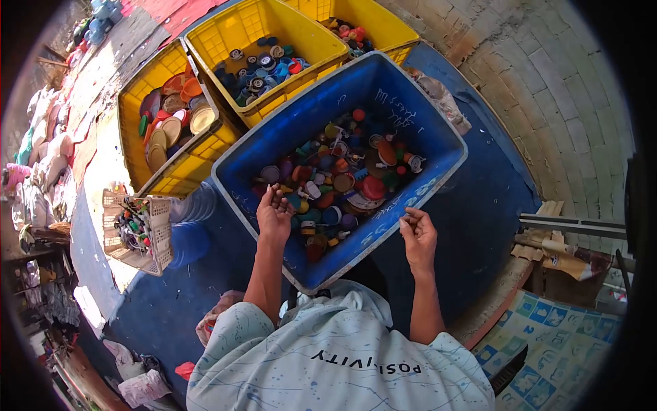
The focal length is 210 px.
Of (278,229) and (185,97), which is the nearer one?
(278,229)

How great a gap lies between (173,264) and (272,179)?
0.81m

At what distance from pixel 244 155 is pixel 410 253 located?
478 mm

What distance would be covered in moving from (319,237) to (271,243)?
398 mm

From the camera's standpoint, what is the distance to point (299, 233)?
0.82 meters

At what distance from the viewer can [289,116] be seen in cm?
54.6

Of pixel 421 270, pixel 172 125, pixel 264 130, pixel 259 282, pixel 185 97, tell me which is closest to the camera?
pixel 421 270

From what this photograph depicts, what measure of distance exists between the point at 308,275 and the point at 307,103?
485 mm

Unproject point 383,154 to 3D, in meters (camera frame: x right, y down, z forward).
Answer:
(0.233, -0.198, 0.755)

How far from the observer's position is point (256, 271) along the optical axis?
0.40 meters

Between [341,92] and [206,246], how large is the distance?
49.02 inches

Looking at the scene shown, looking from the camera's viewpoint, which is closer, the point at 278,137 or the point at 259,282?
the point at 259,282

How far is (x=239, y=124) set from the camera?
81.4cm

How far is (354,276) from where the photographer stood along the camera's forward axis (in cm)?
166.3

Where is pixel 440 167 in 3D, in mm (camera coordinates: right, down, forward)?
(383, -125, 592)

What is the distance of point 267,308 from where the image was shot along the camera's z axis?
373 millimetres

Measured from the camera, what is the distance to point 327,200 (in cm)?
79.0

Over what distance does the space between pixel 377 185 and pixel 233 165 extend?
52.1 centimetres

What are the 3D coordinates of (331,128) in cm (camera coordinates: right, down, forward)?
(3.9, -31.4, 80.8)

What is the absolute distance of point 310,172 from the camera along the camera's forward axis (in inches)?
30.42

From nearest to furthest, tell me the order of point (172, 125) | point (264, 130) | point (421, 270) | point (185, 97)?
point (421, 270), point (264, 130), point (172, 125), point (185, 97)

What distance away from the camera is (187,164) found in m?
0.57

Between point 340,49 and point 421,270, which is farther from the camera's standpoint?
point 340,49
